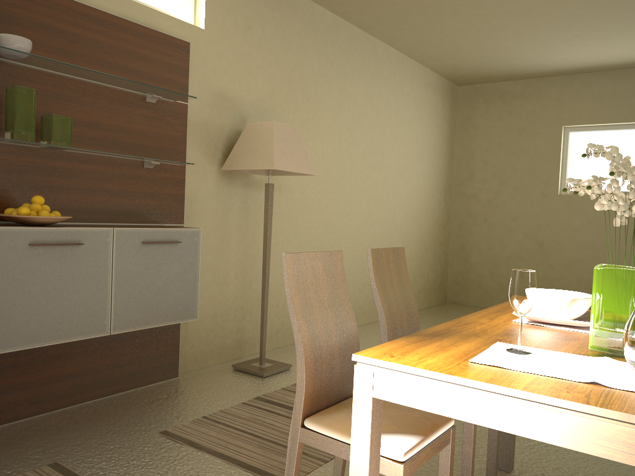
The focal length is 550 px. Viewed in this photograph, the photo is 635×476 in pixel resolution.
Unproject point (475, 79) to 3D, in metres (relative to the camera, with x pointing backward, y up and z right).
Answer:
(-7.11, 2.06, 2.05)

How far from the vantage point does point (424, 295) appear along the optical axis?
23.1 ft

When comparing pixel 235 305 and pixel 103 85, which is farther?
pixel 235 305

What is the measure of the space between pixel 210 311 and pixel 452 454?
2450 mm

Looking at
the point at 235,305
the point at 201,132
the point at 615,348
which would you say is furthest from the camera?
the point at 235,305

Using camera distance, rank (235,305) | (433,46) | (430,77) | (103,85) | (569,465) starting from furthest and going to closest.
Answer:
1. (430,77)
2. (433,46)
3. (235,305)
4. (103,85)
5. (569,465)

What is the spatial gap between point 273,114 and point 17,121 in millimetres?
2183

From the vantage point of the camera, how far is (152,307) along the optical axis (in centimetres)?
311

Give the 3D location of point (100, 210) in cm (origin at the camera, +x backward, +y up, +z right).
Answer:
(-319, 16, -126)

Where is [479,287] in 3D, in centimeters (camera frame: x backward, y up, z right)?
(-740, -66, 217)

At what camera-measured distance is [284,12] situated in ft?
14.7

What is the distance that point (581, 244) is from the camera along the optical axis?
666 cm

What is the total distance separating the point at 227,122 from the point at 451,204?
438 cm

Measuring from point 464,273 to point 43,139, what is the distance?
5.91 metres

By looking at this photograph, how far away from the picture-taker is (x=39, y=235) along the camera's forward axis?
2.56 m

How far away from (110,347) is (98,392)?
0.26 m

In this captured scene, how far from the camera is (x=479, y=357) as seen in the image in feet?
4.80

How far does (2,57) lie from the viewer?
2624 millimetres

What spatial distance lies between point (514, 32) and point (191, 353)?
421 cm

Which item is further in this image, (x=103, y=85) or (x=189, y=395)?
(x=189, y=395)

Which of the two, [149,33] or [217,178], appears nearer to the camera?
[149,33]

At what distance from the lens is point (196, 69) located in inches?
148

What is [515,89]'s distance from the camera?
23.3ft
